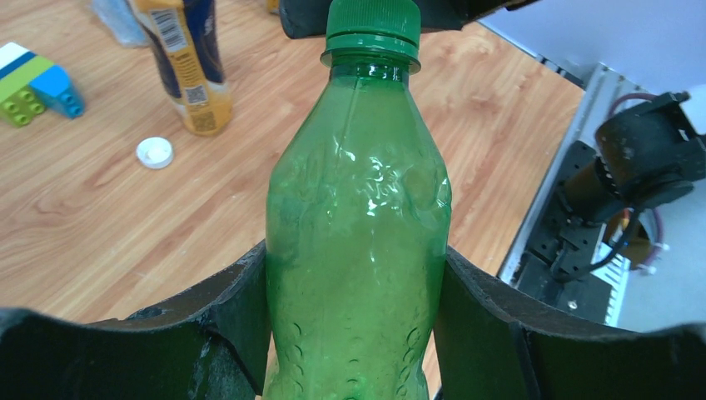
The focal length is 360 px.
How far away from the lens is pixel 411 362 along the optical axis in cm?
10.8

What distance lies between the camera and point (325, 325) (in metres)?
0.10

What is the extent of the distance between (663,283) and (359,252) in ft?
1.58

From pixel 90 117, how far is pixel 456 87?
433 mm

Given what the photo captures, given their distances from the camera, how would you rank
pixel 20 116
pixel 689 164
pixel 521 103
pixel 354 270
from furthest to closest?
pixel 521 103, pixel 20 116, pixel 689 164, pixel 354 270

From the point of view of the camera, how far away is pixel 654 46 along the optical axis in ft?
1.78

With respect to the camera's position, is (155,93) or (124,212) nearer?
(124,212)

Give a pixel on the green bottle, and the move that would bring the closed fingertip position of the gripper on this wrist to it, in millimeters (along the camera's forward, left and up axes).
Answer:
(358,184), offset (-54, -1, 22)

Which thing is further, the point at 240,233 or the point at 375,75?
the point at 240,233

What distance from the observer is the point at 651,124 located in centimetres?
32.0

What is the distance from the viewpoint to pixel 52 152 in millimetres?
334

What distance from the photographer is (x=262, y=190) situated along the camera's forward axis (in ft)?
1.19

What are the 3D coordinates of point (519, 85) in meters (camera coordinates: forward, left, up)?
(0.527, -0.235, 0.174)

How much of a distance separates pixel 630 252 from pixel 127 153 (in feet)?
1.86

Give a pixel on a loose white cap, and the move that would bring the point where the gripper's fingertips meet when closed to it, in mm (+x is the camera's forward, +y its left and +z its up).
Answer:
[156,152], offset (197, 196, 66)

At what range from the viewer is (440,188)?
10.7cm

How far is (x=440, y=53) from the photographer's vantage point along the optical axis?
52.0 centimetres

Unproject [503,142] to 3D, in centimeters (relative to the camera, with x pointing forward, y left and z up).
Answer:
(46.4, -18.6, 7.8)

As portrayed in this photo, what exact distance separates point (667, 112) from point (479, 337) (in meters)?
0.35
